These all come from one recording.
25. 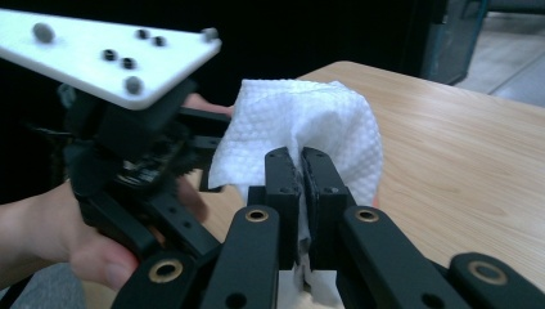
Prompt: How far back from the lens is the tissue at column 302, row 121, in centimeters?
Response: Roughly 10.6 centimetres.

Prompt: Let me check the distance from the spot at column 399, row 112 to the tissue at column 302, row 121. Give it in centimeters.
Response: Roughly 38.5 centimetres.

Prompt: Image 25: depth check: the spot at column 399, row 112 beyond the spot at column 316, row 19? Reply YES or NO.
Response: NO.

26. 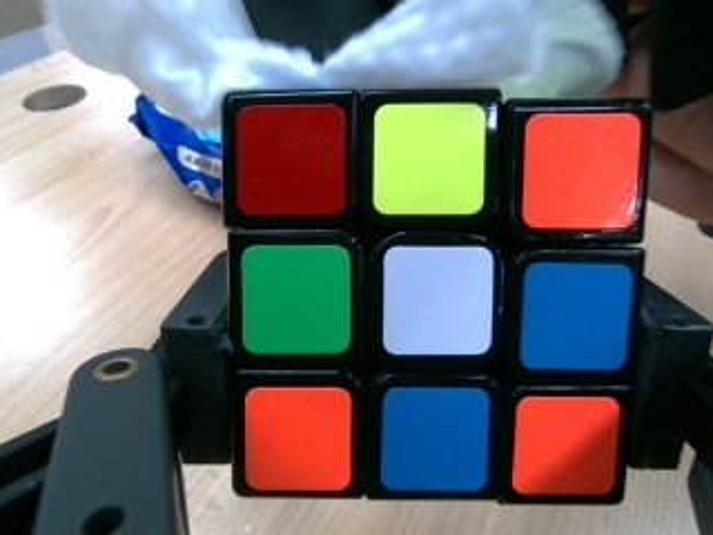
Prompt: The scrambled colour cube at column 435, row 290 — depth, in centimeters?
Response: Roughly 7.2 centimetres.

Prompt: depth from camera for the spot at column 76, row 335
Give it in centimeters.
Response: Roughly 22.9 centimetres.

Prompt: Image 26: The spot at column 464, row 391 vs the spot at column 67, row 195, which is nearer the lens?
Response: The spot at column 464, row 391.

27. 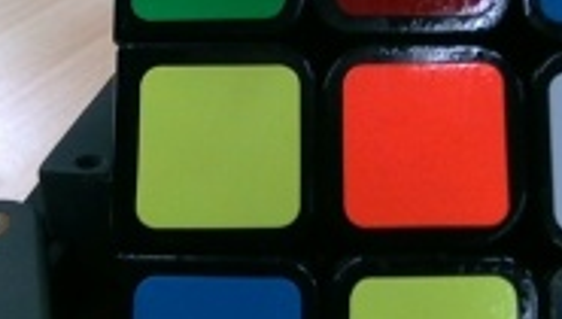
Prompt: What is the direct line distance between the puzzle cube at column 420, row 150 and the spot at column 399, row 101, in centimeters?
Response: Roughly 0.6 centimetres.

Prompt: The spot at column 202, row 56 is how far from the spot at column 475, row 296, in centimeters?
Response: Roughly 3.8 centimetres.

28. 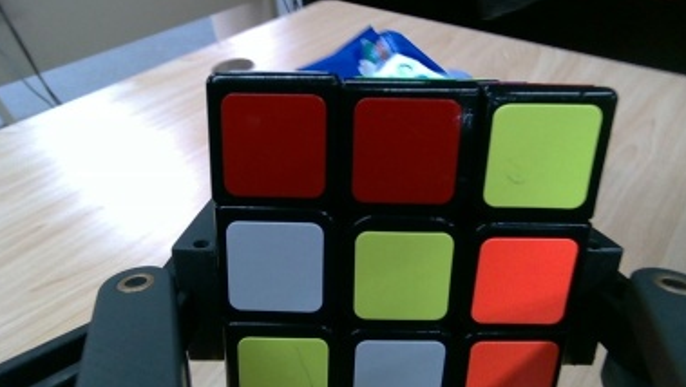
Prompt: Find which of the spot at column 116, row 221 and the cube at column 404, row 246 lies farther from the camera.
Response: The spot at column 116, row 221.

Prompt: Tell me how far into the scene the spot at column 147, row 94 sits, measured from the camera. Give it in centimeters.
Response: Roughly 42.2 centimetres.

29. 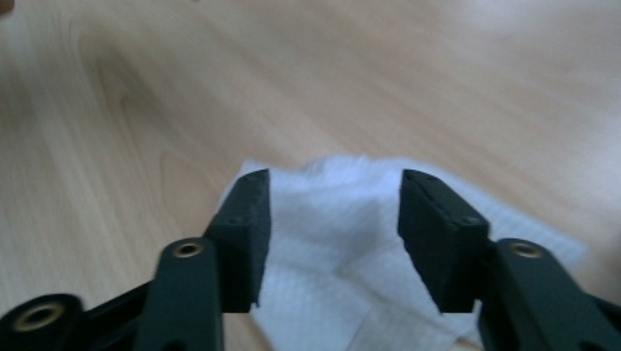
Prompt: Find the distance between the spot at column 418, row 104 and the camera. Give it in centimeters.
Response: Roughly 18.1 centimetres.

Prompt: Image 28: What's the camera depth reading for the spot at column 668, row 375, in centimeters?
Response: Roughly 5.1 centimetres.

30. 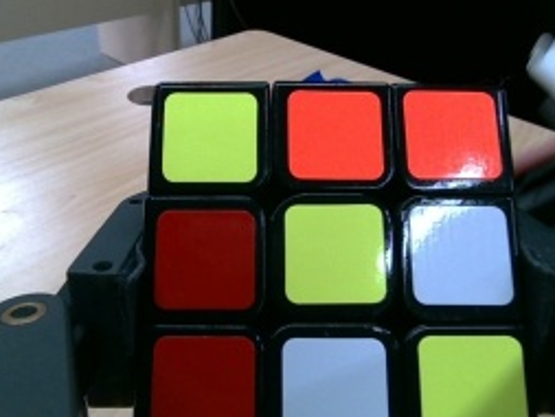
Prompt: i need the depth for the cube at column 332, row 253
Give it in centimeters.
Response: Roughly 8.0 centimetres.

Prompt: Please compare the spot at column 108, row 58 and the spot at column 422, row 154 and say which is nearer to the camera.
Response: The spot at column 422, row 154.

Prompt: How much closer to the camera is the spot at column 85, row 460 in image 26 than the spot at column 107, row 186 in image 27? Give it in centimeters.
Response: 2.3 centimetres.

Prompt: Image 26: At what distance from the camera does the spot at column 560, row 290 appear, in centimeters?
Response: Roughly 7.1 centimetres.

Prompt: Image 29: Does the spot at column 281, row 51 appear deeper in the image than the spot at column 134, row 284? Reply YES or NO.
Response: YES.

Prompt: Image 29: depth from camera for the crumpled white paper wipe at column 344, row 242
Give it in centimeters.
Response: Roughly 13.2 centimetres.

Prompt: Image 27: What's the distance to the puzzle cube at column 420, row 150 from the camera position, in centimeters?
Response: Roughly 6.9 centimetres.

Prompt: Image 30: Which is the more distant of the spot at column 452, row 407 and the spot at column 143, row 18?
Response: The spot at column 143, row 18.

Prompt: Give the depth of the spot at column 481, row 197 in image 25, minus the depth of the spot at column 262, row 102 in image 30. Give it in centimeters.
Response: 20.1 centimetres.

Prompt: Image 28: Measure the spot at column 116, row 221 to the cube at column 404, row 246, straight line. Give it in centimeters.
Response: Roughly 27.1 centimetres.

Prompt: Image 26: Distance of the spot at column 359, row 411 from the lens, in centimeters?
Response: Roughly 7.4 centimetres.

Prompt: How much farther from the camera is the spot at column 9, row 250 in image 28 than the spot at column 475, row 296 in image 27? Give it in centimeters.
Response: 19.3 centimetres.

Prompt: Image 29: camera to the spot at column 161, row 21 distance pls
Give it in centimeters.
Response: Roughly 24.2 centimetres.

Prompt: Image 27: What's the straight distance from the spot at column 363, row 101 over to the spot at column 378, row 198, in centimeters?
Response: Roughly 1.0 centimetres.

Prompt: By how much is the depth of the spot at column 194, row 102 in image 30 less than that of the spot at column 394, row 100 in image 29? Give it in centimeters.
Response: 9.9 centimetres.

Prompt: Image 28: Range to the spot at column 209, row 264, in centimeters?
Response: Roughly 7.3 centimetres.

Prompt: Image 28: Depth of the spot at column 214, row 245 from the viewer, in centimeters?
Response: Roughly 7.4 centimetres.

